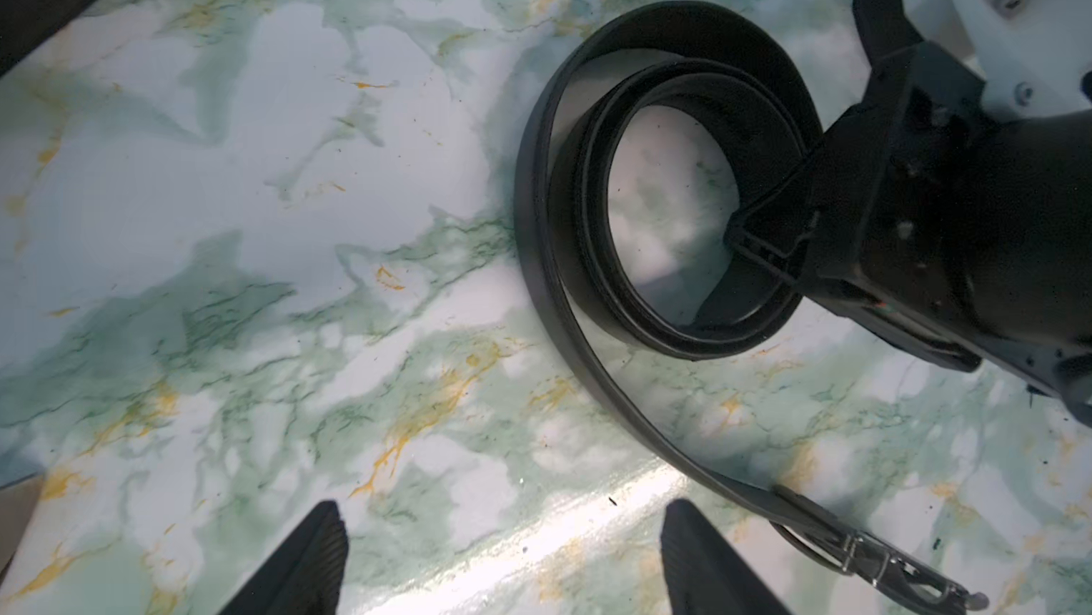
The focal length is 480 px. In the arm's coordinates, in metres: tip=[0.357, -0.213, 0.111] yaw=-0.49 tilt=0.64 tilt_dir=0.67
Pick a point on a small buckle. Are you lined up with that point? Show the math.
Small buckle: at (900, 567)
Where the gripper would land, going straight down: (422, 422)
Error right in the picture ≈ 0.201 m
Error up in the picture ≈ -0.064 m
Picture right, in the arm's axes = (cos(yaw), sin(yaw)) = (cos(-0.49), sin(-0.49)) = (0.882, -0.471)
Picture up, in the arm's axes = (-sin(yaw), cos(yaw)) = (0.471, 0.882)
Move = error right × picture right + error up × picture up = 0.201 × (0.882, -0.471) + (-0.064) × (0.471, 0.882) = (0.147, -0.151) m
Goal = tip + move = (0.357, -0.213) + (0.147, -0.151) = (0.504, -0.364) m
Length of the move = √(0.147² + (-0.151)²) = 0.211 m
Lined up (within 0.02 m)? 0.211 ≥ 0.02, so no
